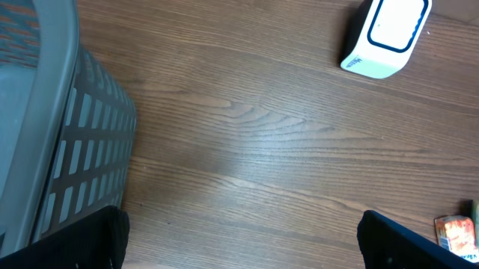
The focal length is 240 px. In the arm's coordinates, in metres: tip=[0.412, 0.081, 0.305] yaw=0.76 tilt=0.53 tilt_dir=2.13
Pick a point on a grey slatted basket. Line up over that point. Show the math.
Grey slatted basket: pixel (47, 149)
Going straight down, the gripper lands at: (218, 166)
Gap right in the picture ≈ -0.102 m
Gap up in the picture ≈ 0.026 m
Picture right, in the arm's axes = (cos(yaw), sin(yaw)) = (cos(0.76), sin(0.76)) = (0.725, 0.689)
Picture up, in the arm's axes = (-sin(yaw), cos(yaw)) = (-0.689, 0.725)
Move = gap right × picture right + gap up × picture up = -0.102 × (0.725, 0.689) + 0.026 × (-0.689, 0.725) = (-0.092, -0.051) m
Target = tip + move = (0.412, 0.081) + (-0.092, -0.051) = (0.320, 0.030) m
Length of the move = √((-0.092)² + (-0.051)²) = 0.105 m
Lined up before moving (within 0.02 m)? 0.105 ≥ 0.02, so no
